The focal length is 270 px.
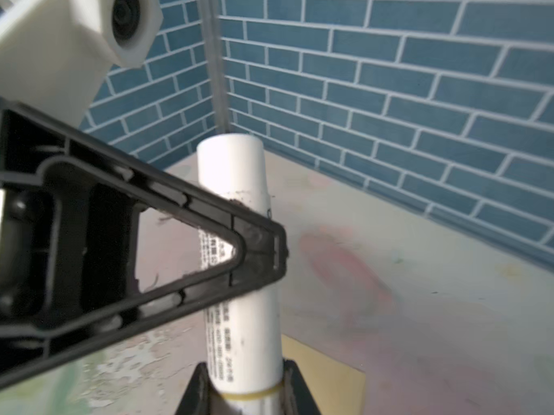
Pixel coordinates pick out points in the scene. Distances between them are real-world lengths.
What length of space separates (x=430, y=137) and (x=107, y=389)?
60.1 centimetres

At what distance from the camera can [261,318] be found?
8.1cm

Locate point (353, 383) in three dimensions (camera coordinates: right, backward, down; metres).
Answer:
(0.087, -0.325, 0.194)

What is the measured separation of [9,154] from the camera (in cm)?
6.3

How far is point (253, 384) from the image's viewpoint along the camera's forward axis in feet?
0.253

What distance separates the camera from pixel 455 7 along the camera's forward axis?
40.4cm

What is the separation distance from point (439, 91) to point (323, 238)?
27.4cm

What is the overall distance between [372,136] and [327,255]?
0.249 metres

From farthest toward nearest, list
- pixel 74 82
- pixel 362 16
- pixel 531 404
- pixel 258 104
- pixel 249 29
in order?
pixel 258 104
pixel 249 29
pixel 362 16
pixel 531 404
pixel 74 82

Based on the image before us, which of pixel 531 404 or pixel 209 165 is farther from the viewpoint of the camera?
pixel 531 404

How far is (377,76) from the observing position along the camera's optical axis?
505mm

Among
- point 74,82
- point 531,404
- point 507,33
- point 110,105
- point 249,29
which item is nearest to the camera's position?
point 74,82

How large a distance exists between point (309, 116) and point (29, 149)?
24.07 inches

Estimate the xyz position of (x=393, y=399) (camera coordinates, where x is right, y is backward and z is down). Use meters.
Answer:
(0.127, -0.314, 0.202)

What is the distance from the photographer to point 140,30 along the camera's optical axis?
0.116 meters

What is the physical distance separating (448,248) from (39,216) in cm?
52.5

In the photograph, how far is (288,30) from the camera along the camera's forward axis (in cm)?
56.3

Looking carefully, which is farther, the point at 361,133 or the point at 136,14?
the point at 361,133

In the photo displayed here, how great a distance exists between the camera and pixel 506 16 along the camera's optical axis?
1.248 feet

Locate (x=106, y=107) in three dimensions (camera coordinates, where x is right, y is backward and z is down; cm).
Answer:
(-36.5, -55.1, -19.9)

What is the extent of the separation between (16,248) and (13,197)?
0.012 metres

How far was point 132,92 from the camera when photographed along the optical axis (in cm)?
58.5

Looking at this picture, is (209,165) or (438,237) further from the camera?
(438,237)
